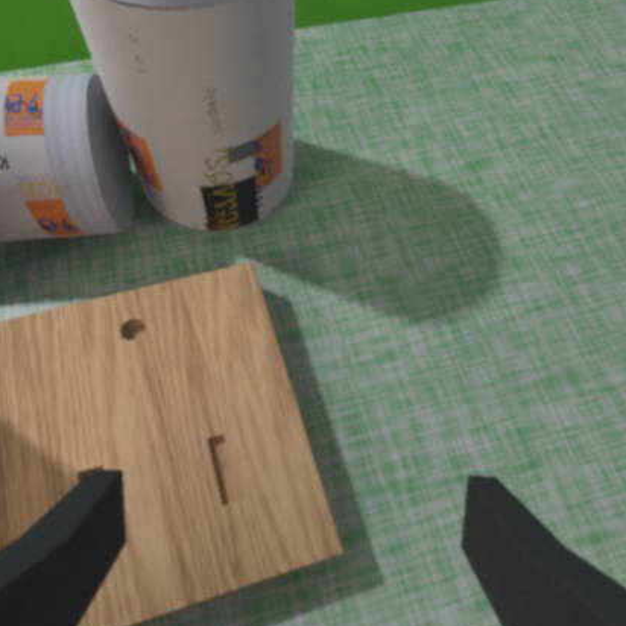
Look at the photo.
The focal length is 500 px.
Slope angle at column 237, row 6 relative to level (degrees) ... 89 deg
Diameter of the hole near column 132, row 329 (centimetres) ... 1 centimeter
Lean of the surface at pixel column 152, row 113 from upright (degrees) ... 0 deg
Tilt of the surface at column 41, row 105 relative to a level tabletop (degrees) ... 9 deg
